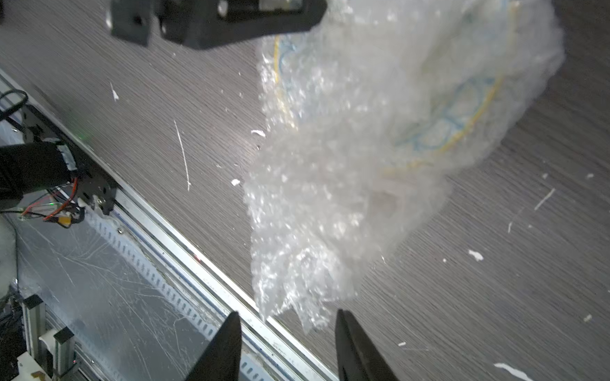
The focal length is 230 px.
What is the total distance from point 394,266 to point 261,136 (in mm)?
170

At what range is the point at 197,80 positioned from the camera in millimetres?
235

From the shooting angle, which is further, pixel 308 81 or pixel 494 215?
pixel 494 215

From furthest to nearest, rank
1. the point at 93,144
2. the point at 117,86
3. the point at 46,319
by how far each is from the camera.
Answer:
the point at 46,319 → the point at 93,144 → the point at 117,86

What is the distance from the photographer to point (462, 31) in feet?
0.409

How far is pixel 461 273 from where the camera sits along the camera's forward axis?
0.655 ft

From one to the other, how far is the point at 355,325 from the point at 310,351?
247 mm

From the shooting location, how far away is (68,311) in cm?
51.7

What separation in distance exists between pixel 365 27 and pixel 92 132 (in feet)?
1.274

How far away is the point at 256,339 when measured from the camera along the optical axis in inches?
12.50

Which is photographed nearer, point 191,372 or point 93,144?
point 191,372

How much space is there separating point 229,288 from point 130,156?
21.2cm

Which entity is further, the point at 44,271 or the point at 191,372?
the point at 44,271

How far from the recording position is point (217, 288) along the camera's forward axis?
1.038ft

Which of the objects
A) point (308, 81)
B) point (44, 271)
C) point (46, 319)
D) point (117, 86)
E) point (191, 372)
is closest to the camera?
point (191, 372)

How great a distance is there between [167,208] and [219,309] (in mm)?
150

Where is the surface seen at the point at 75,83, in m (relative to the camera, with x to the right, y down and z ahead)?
(-0.312, -0.135, 0.304)

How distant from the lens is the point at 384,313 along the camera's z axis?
0.237m

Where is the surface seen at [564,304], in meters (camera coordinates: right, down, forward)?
(0.190, 0.078, 0.180)

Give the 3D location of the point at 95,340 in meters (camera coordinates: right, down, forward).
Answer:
(-0.474, 0.315, 0.511)

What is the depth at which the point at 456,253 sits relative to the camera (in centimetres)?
19.7

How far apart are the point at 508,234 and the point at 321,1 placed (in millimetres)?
197

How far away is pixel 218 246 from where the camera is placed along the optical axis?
29.5 centimetres
